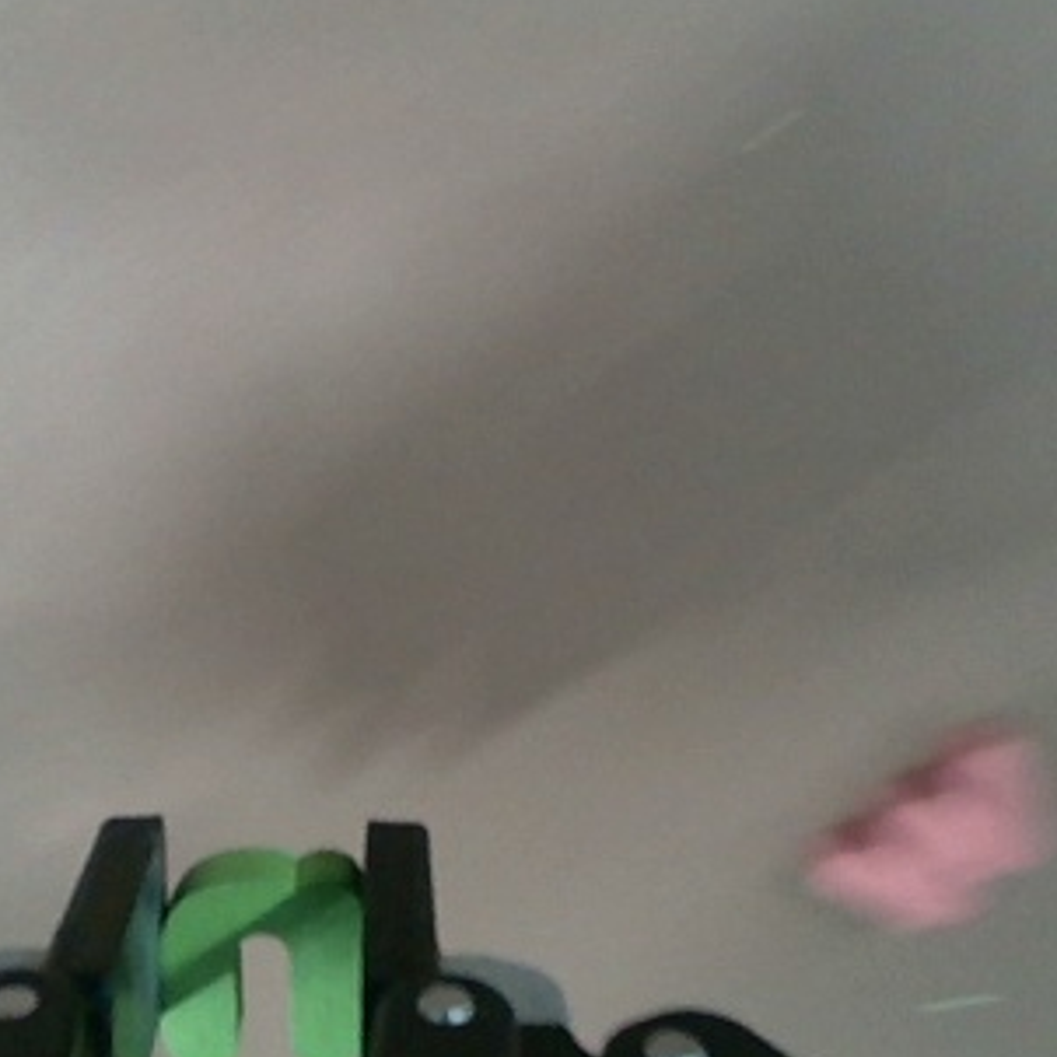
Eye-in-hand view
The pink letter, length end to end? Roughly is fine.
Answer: 4 cm.
